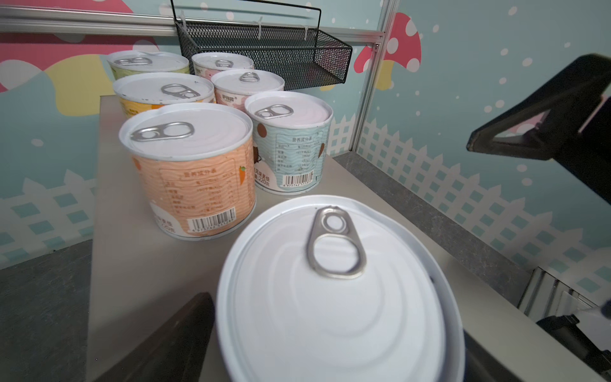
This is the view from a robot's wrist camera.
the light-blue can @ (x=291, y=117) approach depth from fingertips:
11.6 cm
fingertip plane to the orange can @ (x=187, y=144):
6.1 cm
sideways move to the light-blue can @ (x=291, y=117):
Left 1.2 cm
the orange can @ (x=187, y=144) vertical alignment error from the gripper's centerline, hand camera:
Up 5.1 cm
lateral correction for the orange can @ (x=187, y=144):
Left
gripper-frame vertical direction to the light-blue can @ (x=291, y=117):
Up
